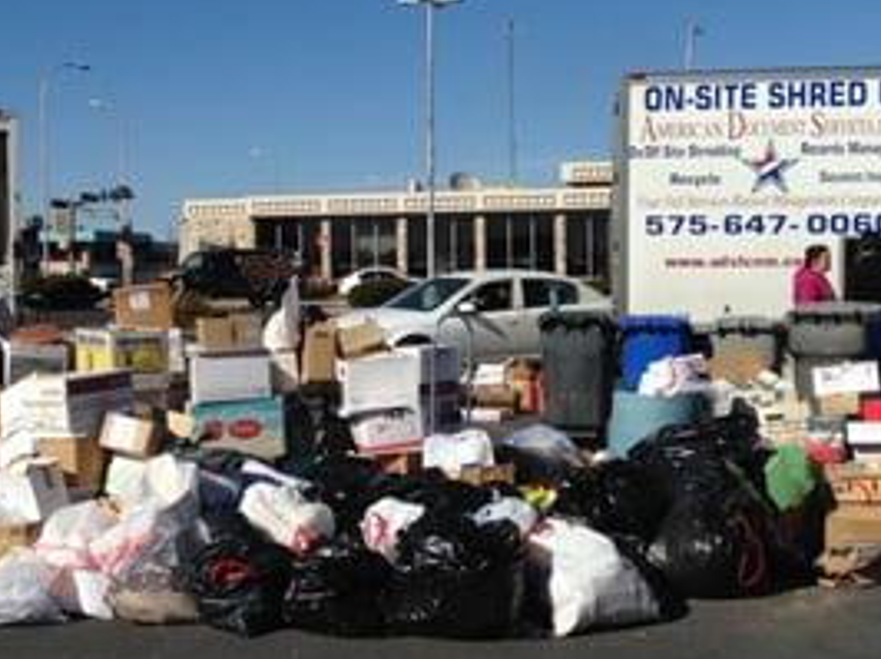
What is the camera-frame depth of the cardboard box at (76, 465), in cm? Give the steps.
Edges: (42, 455), (104, 455)
Real size parallel to the image plane: about 33.3 cm
Apparent size = 104 - 42 = 62 px
Focal length: about 1700 px
Depth = focal length * real size / apparent size = 1700 * 33.3 / 62 = 913.1 cm
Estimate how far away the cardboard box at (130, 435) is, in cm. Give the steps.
Edges: (99, 435), (163, 435)
Real size parallel to the image plane: about 34.4 cm
Apparent size = 163 - 99 = 64 px
Depth = focal length * real size / apparent size = 1700 * 34.4 / 64 = 913.8 cm
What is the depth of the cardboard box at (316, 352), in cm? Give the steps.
Edges: (319, 322), (319, 383)
Real size parallel to the image plane: about 37.3 cm
Apparent size = 383 - 322 = 61 px
Depth = focal length * real size / apparent size = 1700 * 37.3 / 61 = 1039.5 cm
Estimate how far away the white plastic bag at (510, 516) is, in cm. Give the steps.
Edges: (480, 506), (536, 525)
Real size parallel to the image plane: about 27.5 cm
Apparent size = sqrt((536 - 480)^2 + (525 - 506)^2) = 59 px
Depth = focal length * real size / apparent size = 1700 * 27.5 / 59 = 792.4 cm
